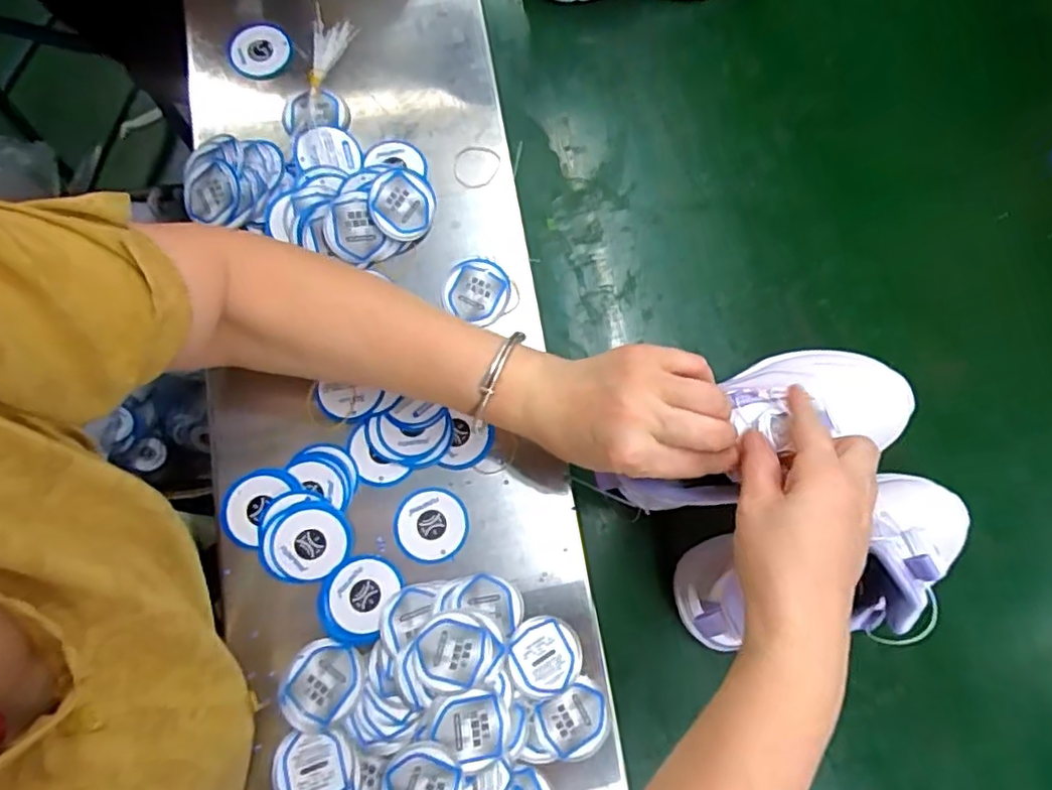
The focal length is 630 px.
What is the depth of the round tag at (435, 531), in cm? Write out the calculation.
Endpoints: (431, 488), (430, 563)
True size ≈ 5.1 cm
Apparent size = sqrt((431 - 430)^2 + (563 - 488)^2) = 75 px
Distance from the camera = focal length * true size / apparent size = 630 * 5.1 / 75 = 42.8 cm
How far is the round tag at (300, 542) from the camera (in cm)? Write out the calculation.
Endpoints: (261, 542), (351, 542)
True size ≈ 5.9 cm
Apparent size = 351 - 261 = 90 px
Distance from the camera = focal length * true size / apparent size = 630 * 5.9 / 90 = 41.3 cm
